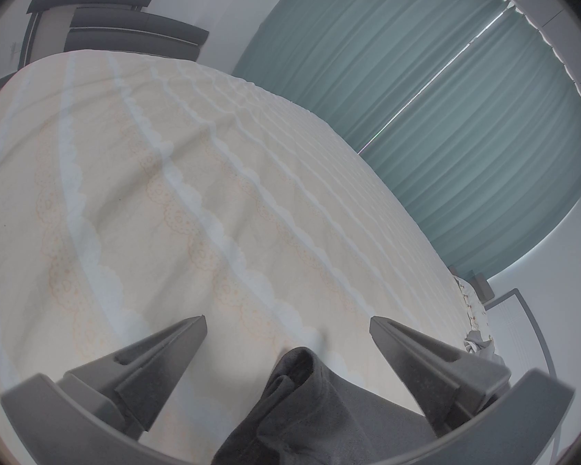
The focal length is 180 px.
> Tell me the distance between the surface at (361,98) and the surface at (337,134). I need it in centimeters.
approximately 58.4 cm
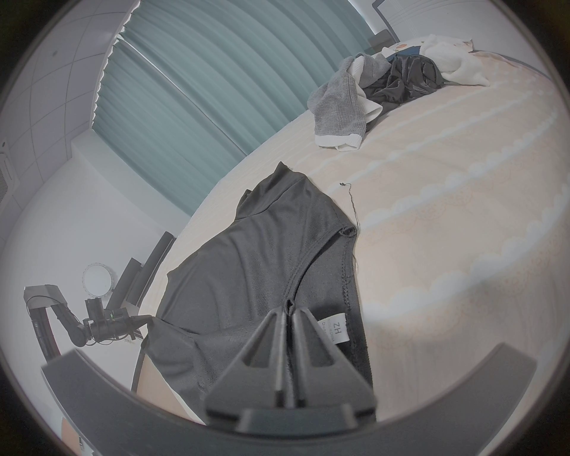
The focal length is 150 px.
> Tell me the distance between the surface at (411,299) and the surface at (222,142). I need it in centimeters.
approximately 191.2 cm
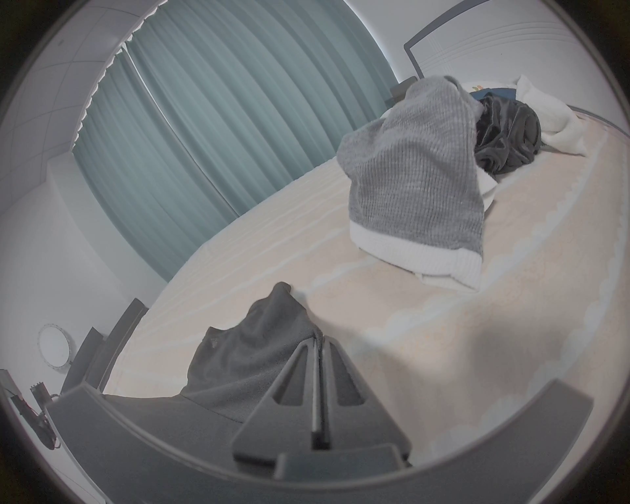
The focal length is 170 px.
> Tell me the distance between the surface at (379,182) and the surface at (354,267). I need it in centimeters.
approximately 8.4 cm
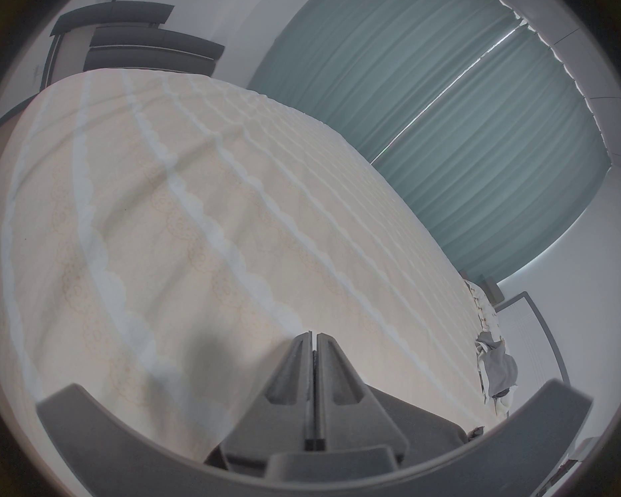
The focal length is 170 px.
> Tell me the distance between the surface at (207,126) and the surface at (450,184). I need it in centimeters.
approximately 163.3 cm
